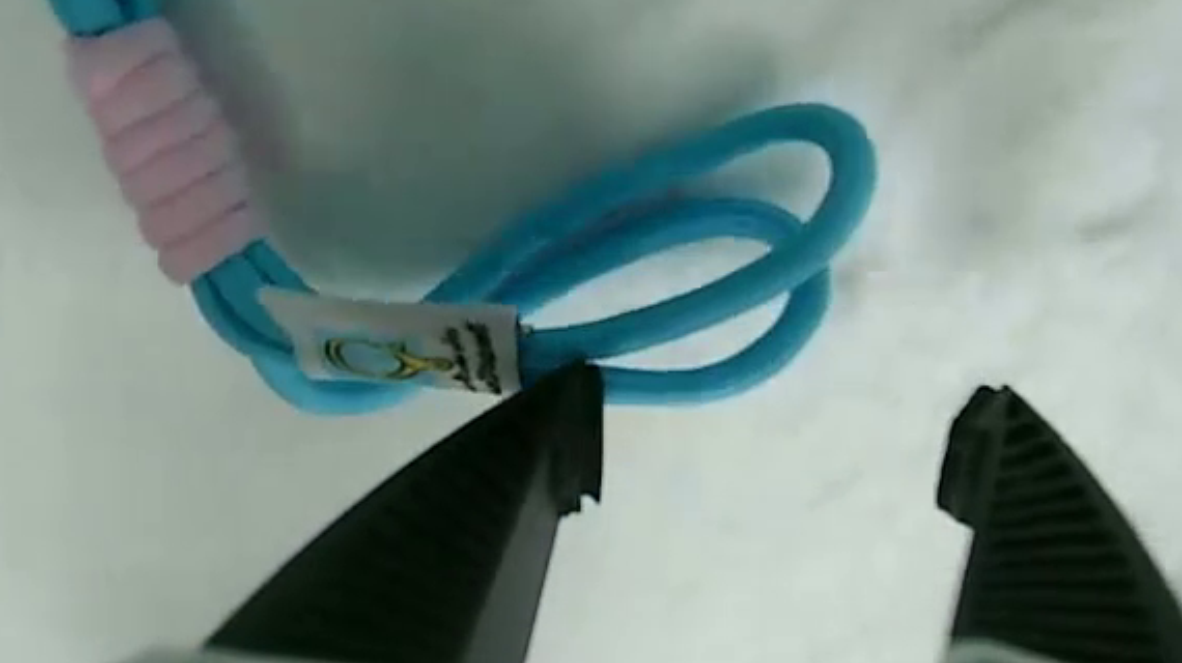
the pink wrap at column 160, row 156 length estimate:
0.032 m
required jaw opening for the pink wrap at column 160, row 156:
0.017 m
